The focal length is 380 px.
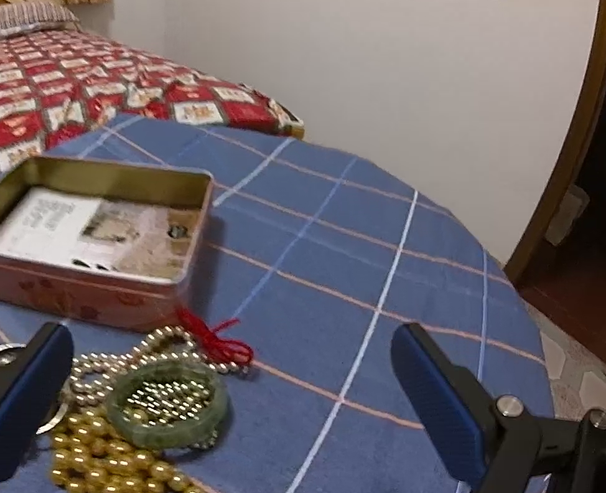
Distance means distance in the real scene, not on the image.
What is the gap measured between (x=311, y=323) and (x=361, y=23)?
55.53 inches

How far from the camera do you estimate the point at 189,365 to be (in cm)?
21.3

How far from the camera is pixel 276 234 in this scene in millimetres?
356

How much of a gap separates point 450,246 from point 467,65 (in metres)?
1.057

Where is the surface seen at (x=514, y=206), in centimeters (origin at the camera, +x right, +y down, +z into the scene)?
(76.6, -12.5, 121.2)

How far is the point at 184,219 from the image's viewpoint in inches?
13.55

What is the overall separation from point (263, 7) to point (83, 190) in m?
1.667

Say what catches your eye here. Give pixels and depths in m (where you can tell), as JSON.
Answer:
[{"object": "open rectangular pink metal tin", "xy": [79, 241], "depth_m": 0.290}, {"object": "green jade bangle", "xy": [169, 400]}, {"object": "gold bead necklace", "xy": [122, 475]}, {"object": "red tassel knot", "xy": [222, 341], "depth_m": 0.227}, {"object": "blue plaid cloth", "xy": [365, 266], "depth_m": 0.340}, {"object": "pearl strand", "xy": [141, 350]}]

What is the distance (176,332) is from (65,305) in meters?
0.082

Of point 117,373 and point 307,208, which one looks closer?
point 117,373

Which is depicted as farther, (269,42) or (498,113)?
(269,42)

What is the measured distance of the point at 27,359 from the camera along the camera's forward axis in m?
0.074

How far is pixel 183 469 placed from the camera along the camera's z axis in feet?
0.564

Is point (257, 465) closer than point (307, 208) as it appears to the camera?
Yes

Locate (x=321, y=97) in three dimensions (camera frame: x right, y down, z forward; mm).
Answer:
(98, -653, 1602)

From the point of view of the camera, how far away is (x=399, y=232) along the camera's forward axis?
38.9 centimetres

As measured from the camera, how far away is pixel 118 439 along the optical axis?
0.164 m

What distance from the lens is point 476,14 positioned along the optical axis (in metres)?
1.019
